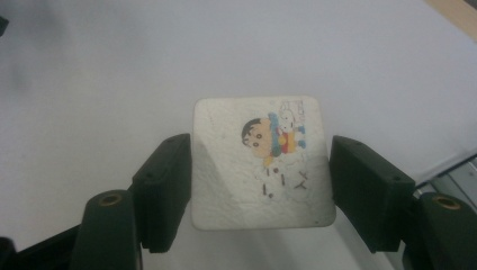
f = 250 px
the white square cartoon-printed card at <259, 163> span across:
2 inches
